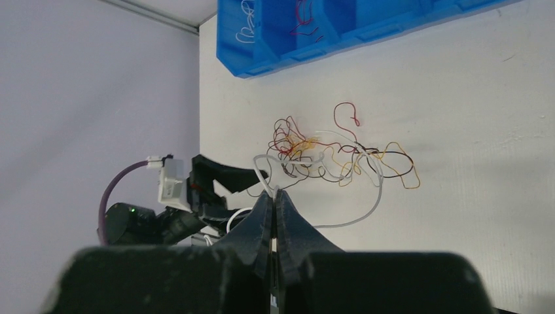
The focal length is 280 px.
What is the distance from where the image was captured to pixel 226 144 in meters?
0.833

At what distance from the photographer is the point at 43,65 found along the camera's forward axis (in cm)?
71.2

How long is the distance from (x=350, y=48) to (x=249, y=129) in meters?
0.335

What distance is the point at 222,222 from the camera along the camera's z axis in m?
0.400

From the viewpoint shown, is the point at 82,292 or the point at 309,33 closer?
the point at 82,292

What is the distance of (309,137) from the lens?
62.1 cm

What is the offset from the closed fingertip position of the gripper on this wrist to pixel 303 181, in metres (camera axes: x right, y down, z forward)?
(0.061, 0.037, 0.482)

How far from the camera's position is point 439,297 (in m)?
0.028

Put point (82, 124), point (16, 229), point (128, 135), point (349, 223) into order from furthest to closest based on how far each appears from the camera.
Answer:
point (128, 135)
point (82, 124)
point (16, 229)
point (349, 223)

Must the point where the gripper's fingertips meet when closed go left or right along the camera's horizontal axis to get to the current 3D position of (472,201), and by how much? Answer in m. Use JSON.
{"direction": "right", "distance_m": 0.291}

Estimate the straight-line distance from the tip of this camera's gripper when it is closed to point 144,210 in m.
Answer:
0.327

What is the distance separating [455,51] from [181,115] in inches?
31.78

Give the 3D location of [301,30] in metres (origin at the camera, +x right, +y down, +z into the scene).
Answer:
(0.055, -0.285, 0.631)

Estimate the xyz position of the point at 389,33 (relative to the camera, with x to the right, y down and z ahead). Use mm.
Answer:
(191, -210, 474)

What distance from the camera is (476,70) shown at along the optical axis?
0.409m

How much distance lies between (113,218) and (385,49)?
0.523 metres

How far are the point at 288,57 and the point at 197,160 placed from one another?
0.995ft

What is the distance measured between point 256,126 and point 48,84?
54.6 cm

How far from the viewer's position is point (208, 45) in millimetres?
921

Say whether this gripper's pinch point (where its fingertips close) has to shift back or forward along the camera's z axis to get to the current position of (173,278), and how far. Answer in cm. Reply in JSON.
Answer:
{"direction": "back", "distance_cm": 12.0}

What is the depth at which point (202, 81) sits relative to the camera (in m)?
0.939

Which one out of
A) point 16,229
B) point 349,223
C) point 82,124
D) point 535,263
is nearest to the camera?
point 535,263

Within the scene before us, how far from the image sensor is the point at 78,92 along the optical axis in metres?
0.763

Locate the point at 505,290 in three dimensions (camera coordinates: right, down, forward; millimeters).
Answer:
(317, 185, 382)

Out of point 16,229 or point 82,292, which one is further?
point 16,229

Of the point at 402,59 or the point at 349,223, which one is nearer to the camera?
the point at 402,59

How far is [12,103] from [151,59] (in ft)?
1.230
